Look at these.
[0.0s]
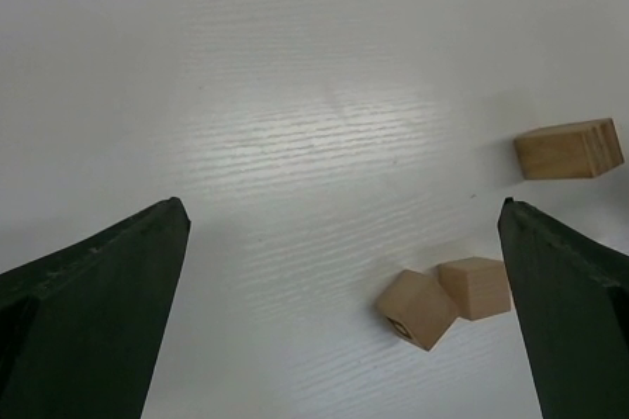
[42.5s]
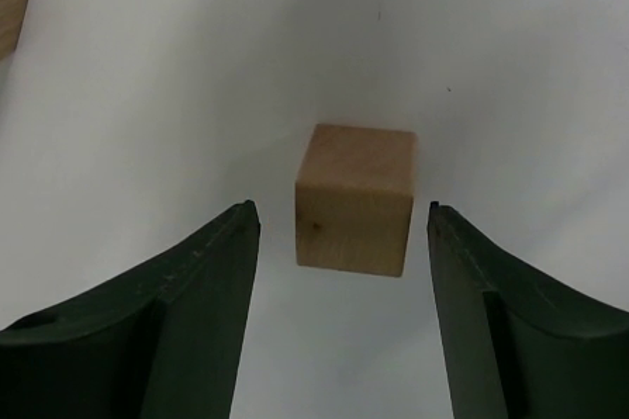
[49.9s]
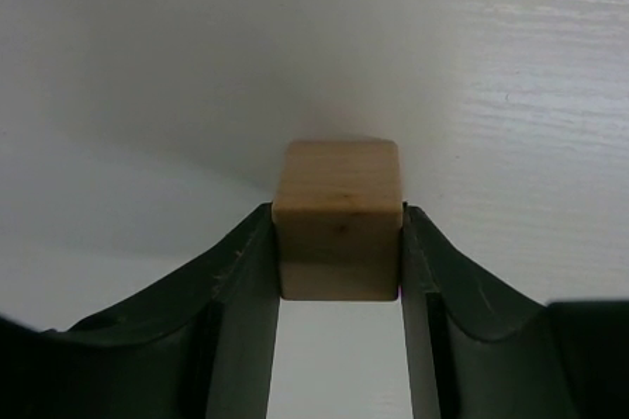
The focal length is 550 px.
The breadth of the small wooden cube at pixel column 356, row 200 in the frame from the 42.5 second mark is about 3 cm.
